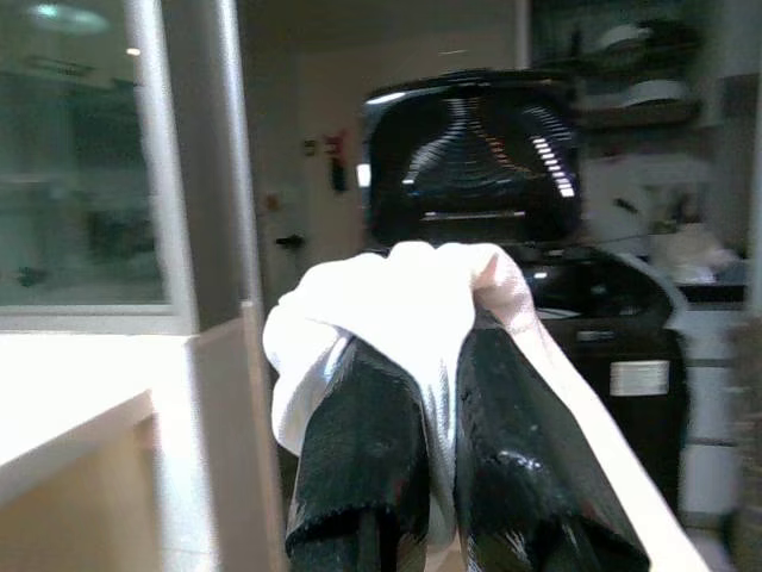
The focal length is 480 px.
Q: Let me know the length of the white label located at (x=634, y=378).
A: 3.0in
